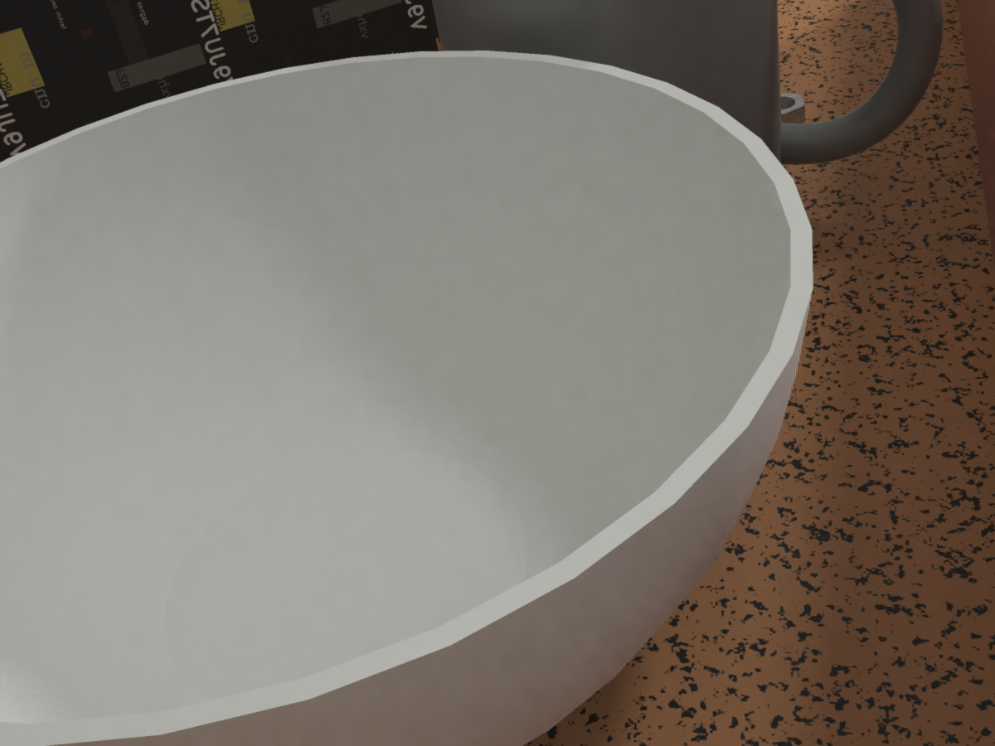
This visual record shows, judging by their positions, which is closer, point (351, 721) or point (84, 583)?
point (351, 721)

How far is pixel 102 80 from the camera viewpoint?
0.363 m

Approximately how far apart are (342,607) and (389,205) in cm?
9.2

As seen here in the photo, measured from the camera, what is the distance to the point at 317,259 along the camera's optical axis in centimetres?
27.4

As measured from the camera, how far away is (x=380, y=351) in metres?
0.271

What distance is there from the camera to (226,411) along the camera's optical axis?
0.267 meters

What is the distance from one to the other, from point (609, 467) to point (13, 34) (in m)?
0.227

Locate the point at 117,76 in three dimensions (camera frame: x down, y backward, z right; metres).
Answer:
(-0.088, -0.364, -0.113)

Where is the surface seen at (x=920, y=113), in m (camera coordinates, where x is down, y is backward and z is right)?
(-0.073, -0.347, 0.120)

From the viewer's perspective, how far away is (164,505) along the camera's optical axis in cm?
25.3

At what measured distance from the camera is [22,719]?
197 millimetres

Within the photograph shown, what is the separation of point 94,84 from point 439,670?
0.937 feet

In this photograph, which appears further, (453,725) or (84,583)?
(84,583)

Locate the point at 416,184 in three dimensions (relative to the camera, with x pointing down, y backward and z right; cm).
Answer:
(-4.1, -26.8, -1.8)

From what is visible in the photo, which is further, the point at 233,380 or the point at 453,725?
the point at 233,380

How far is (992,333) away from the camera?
263 mm

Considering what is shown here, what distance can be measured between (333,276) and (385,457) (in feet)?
0.147

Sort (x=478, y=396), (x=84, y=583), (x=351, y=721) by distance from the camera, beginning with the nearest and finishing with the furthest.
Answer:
(x=351, y=721), (x=84, y=583), (x=478, y=396)

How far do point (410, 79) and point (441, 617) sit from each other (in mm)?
114

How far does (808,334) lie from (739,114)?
52 millimetres

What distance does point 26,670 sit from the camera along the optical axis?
210 mm

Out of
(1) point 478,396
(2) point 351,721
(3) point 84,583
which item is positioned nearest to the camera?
(2) point 351,721

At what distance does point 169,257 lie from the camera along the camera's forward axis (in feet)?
0.879
